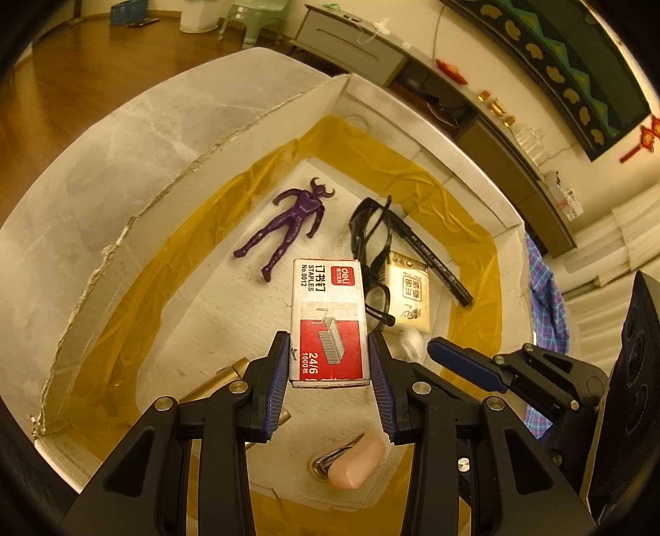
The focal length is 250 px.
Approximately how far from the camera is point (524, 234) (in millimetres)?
192

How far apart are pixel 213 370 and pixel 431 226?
25.6 centimetres

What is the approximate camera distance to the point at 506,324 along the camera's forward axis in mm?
171

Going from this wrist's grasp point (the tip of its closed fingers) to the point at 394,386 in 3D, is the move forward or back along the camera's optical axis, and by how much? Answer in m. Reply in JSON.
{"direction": "back", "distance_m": 0.051}

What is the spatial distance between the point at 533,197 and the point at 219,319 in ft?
5.602

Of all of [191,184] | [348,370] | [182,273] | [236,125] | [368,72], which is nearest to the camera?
[191,184]

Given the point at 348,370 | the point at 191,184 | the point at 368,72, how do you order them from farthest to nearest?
the point at 368,72, the point at 348,370, the point at 191,184

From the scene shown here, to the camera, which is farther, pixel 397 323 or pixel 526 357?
pixel 397 323

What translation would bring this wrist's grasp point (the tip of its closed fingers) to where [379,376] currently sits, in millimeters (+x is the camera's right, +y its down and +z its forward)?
(21, 6, -38)

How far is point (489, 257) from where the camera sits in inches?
9.09

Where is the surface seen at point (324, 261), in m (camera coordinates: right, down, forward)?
(-0.001, -0.007, 0.141)

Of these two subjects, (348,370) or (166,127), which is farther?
(166,127)

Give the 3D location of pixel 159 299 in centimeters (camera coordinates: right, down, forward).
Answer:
(-9.0, 1.4, 11.6)

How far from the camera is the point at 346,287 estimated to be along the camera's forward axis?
0.438ft

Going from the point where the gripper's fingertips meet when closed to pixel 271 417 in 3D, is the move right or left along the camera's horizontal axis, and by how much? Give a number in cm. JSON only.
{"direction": "left", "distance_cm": 1.8}

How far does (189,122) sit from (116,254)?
0.260 meters

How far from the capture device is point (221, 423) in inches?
2.33

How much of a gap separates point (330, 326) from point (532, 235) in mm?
2093

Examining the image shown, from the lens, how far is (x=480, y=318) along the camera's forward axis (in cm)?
20.4

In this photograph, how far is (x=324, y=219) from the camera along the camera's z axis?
247mm

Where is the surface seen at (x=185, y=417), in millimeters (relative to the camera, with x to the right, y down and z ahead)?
(-46, 47, 64)

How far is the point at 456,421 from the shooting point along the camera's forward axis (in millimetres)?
63

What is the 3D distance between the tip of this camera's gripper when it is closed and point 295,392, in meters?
0.080

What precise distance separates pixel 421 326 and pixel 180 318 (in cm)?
20.4

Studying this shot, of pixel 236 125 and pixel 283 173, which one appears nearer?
pixel 283 173

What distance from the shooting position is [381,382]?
0.292 feet

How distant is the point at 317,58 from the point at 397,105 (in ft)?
5.473
